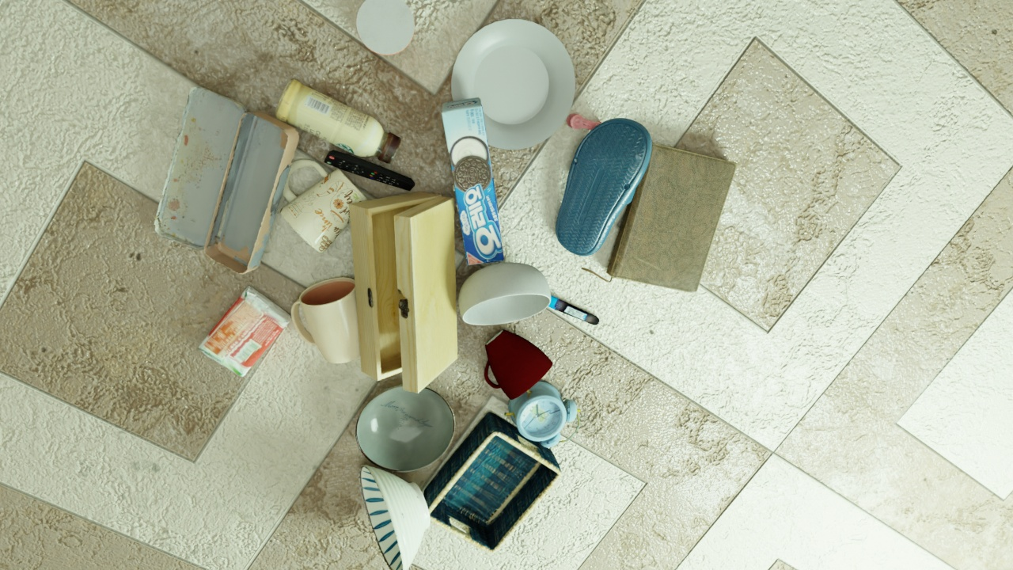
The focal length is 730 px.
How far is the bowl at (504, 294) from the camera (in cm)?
105.3
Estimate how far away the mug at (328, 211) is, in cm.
99.6
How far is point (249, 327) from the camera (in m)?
1.03
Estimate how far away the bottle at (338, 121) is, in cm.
96.9
